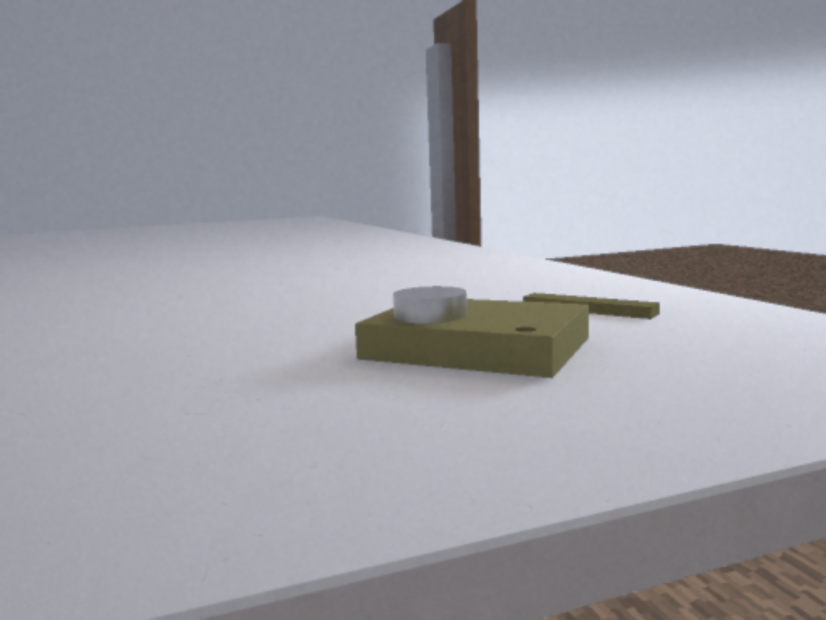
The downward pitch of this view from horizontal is 11°.
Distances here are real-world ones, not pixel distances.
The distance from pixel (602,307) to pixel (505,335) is 16 centimetres.
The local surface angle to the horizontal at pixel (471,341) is 90°.
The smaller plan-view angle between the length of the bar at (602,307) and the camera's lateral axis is 37°.
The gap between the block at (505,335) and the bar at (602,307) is 7 centimetres.
